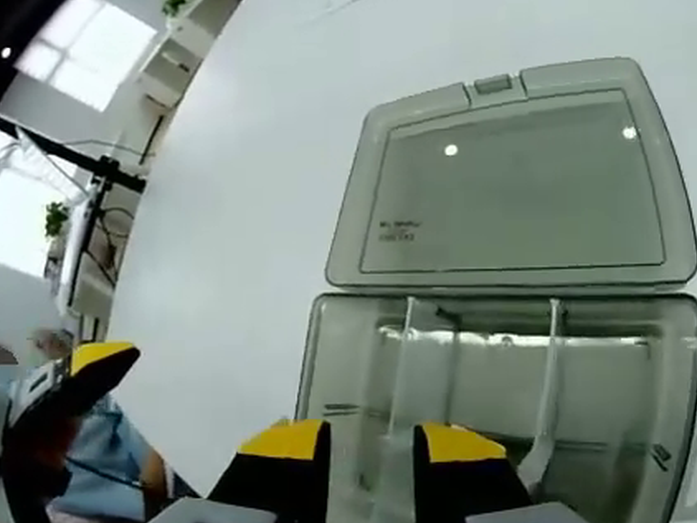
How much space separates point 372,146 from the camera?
19.8 centimetres

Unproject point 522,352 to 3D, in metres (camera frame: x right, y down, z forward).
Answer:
(0.078, 0.041, 0.140)

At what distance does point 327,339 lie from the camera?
6.42 inches

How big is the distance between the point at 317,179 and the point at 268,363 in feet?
0.477

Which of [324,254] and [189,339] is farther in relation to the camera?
[189,339]

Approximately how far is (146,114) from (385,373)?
5165 mm

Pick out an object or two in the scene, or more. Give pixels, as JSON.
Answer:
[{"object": "open clear plastic box", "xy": [337, 360]}]

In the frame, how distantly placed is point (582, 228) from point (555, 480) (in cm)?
10.9

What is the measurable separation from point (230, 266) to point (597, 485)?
1.043 feet

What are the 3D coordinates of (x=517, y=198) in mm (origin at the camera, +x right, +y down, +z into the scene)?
(74, -28, 138)

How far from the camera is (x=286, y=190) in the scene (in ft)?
0.953

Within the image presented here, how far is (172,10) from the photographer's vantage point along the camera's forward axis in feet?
9.596

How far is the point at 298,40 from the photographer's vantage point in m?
0.399

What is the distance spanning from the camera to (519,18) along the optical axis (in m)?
0.190

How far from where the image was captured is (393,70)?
25.4 centimetres

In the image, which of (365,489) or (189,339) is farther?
(189,339)

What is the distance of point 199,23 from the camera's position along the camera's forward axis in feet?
8.993

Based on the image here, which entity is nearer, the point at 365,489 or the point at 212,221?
the point at 365,489
